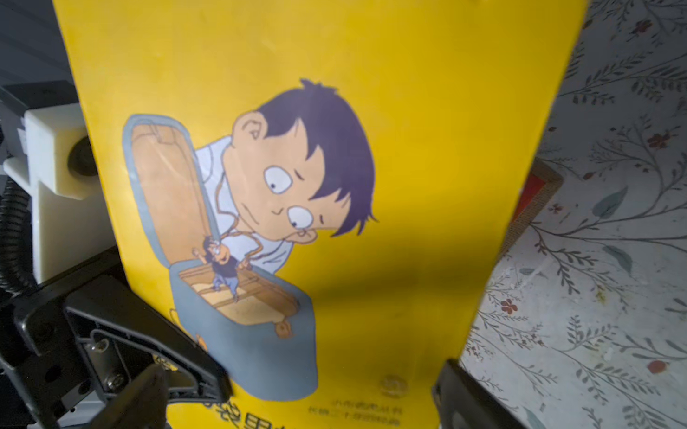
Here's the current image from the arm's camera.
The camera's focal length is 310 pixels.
depth reading for the spot at (672,40): 315 mm
relative depth the spot at (289,269) wrt the spot at (381,128): 21 mm
the spot at (289,269) / the spot at (672,40) distance: 414 mm
further back: the spot at (362,177) or the spot at (557,262): the spot at (557,262)
nearer the camera, the spot at (357,25) or the spot at (189,216): the spot at (357,25)
Euclidean distance the spot at (189,216) to the spot at (381,128): 65 mm
